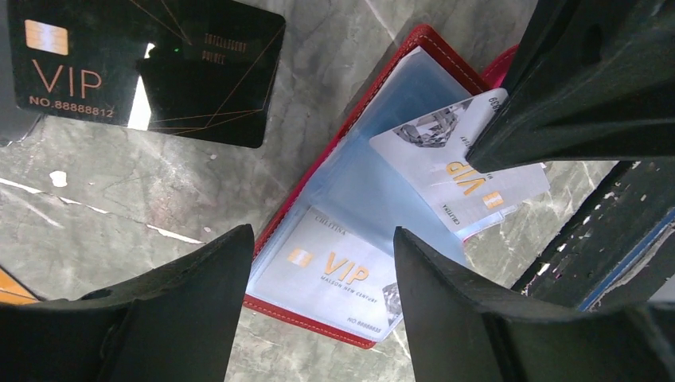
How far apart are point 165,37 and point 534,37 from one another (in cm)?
12.2

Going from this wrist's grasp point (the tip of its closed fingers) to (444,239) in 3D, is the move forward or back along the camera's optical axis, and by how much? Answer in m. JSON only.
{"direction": "forward", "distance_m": 0.035}

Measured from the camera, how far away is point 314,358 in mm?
218

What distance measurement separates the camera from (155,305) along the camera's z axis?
70 millimetres

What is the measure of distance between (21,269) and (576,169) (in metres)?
0.285

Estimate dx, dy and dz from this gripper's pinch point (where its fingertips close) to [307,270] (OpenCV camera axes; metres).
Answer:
(-0.008, 0.021, 0.021)

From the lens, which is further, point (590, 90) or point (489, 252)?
point (489, 252)

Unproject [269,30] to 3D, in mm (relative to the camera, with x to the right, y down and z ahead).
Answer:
(-26, -62, 130)

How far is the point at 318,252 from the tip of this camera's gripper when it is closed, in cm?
2.1

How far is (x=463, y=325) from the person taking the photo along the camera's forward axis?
0.069m

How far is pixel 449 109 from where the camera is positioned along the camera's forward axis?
0.122 m

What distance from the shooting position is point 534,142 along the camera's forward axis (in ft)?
0.397

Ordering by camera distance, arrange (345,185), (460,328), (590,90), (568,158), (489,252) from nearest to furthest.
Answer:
(460,328) → (590,90) → (568,158) → (345,185) → (489,252)

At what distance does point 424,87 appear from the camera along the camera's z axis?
0.144 m

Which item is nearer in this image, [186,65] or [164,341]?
[164,341]

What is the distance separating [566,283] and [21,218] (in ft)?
1.027

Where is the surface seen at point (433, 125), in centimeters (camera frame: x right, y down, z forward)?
(3.7, -2.6, 13.0)

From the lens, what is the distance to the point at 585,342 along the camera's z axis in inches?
1.57

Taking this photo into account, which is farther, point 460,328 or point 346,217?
point 346,217

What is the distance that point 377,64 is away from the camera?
0.478 feet

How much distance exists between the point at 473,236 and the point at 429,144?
0.285 ft

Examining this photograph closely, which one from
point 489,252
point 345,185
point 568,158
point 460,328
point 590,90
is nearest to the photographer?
point 460,328

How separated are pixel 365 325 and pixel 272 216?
0.279 feet

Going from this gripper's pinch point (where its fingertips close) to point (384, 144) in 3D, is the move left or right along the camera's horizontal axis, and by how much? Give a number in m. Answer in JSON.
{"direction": "right", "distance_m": 0.026}

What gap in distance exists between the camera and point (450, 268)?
3.80 inches

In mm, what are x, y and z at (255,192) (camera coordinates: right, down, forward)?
(-37, 0, 159)

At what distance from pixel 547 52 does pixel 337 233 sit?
10.7 centimetres
